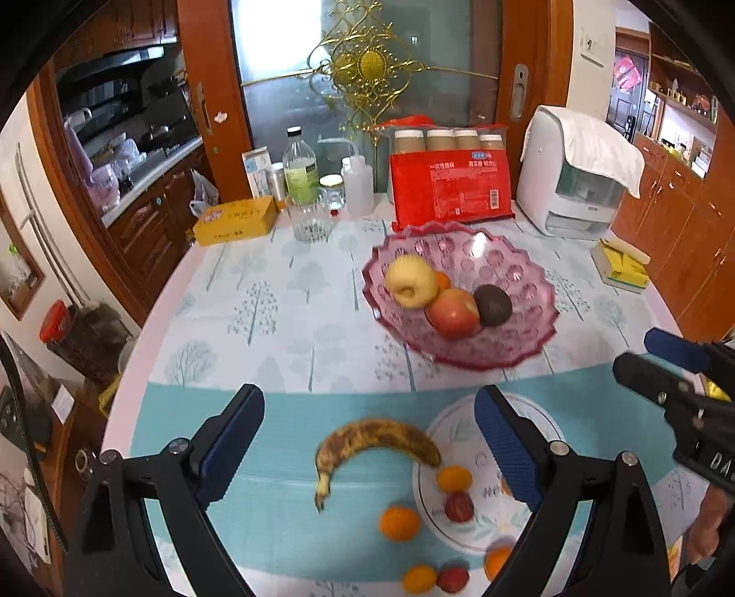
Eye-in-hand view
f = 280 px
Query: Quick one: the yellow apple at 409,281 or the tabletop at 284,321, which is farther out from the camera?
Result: The tabletop
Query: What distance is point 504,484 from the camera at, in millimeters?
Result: 249 millimetres
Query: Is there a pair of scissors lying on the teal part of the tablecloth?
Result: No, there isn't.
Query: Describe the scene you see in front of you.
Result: A table covered with a tree-patterned cloth holds assorted fruit, some in a scalloped bowl and some loose nearer to me. Bottles, packages and a white container with a cloth over it stand along the back, in front of a wood-framed glass door with gold ornament. A kitchen with a counter is visible to the left, and black gripper arms reach in from the edges.
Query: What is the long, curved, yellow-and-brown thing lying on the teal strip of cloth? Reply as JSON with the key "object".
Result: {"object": "banana"}
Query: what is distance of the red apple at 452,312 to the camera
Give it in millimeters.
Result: 340 millimetres
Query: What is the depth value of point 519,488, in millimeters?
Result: 65 millimetres
